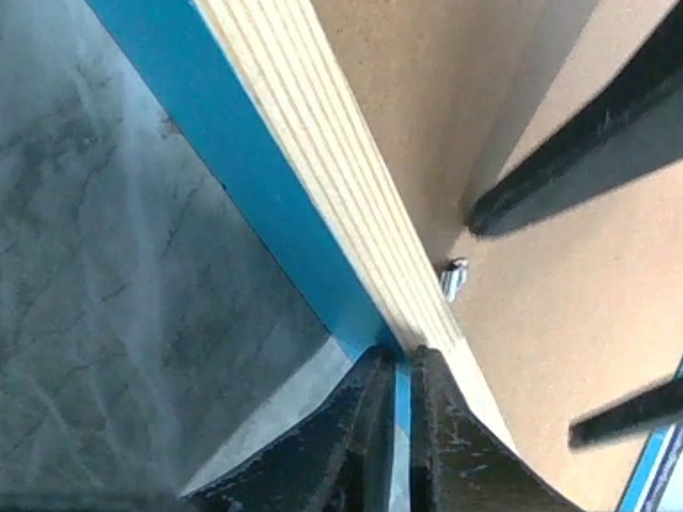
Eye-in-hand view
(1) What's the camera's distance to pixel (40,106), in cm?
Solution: It's roughly 9.5cm from the lens.
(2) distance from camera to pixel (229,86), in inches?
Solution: It's about 3.8in away.
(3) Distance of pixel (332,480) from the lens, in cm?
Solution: Looks like 8.2cm.
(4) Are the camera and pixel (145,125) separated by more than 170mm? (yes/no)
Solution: no
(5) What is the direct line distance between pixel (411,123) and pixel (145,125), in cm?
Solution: That's roughly 5.7cm.
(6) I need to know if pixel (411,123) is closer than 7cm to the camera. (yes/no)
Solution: no
